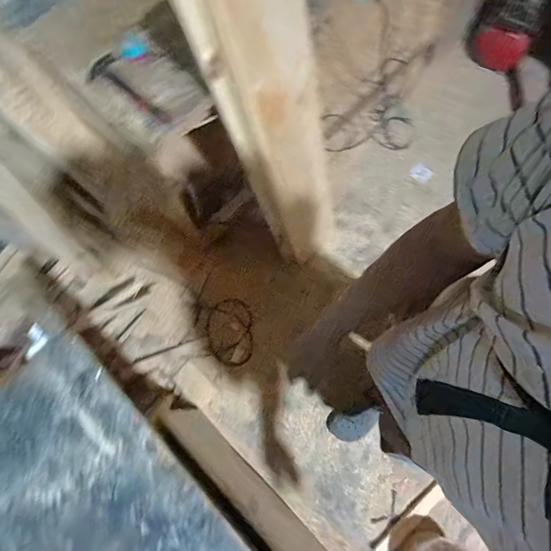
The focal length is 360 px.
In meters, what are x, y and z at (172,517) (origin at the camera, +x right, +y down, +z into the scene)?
(-0.175, 0.408, 0.607)

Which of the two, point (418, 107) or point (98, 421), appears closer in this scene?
point (98, 421)

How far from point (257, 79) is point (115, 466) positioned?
33.90 inches

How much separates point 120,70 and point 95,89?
3.53 inches

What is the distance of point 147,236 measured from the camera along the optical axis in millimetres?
1355

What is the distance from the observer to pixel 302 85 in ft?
3.21

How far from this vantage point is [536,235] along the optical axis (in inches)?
8.68

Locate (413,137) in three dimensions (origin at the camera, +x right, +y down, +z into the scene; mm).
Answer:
(655, -660, 1726)

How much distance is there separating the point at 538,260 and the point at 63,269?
57.17 inches

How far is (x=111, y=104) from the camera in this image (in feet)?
3.02

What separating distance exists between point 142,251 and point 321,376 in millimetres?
840

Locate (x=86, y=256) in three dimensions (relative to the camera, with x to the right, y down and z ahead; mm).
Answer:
(-686, -70, 1292)

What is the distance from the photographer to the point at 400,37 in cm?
167.6

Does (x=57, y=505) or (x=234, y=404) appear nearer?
(x=57, y=505)

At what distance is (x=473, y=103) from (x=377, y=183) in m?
0.82

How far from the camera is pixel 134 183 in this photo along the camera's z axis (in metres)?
1.25

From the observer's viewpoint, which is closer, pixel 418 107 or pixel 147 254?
pixel 147 254

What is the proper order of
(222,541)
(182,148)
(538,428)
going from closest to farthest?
(538,428)
(222,541)
(182,148)

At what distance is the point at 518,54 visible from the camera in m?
1.72

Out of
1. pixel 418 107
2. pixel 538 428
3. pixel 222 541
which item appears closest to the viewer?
pixel 538 428

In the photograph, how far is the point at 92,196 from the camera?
1.20 metres

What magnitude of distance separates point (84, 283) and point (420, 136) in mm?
1626

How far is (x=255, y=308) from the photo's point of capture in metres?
1.55
